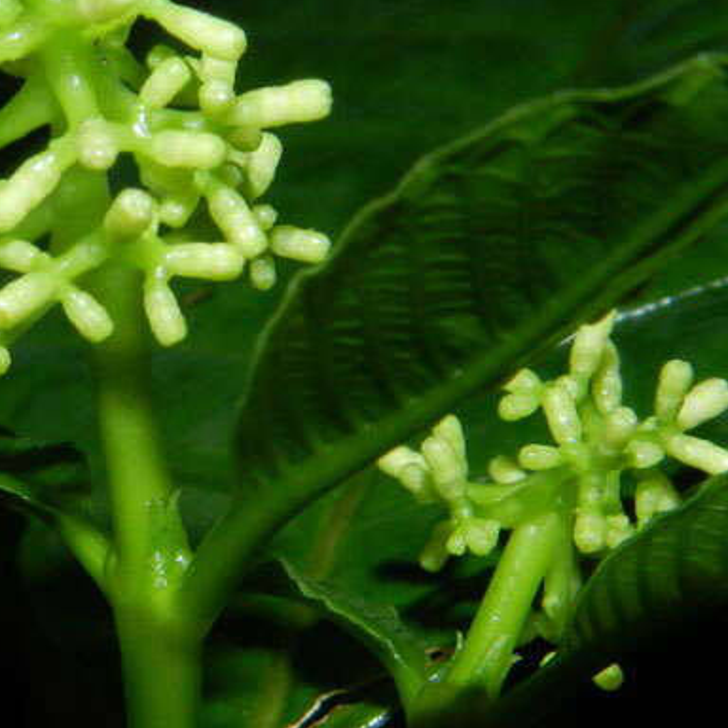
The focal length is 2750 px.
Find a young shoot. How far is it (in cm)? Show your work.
Position in the image: (556, 490)
Opposite edges: (454, 679), (677, 361)
Size in the image = sqrt((677 - 454)^2 + (679 - 361)^2) = 388 px
Actual size: about 2.6 cm
Depth = focal length * actual size / size in the image = 2750 * 2.6 / 388 = 18.4 cm
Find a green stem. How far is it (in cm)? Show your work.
Position in the image: (507, 605)
Opposite edges: (469, 687), (550, 514)
Size in the image = sqrt((550 - 469)^2 + (687 - 514)^2) = 191 px
Actual size: about 1.2 cm
Depth = focal length * actual size / size in the image = 2750 * 1.2 / 191 = 17.3 cm
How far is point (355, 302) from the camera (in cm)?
16.1
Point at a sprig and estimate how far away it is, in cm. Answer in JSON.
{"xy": [78, 150], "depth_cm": 16.4}
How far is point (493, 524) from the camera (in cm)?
18.3
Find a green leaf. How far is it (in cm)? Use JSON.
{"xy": [514, 254], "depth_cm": 15.8}
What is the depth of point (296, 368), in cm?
16.3
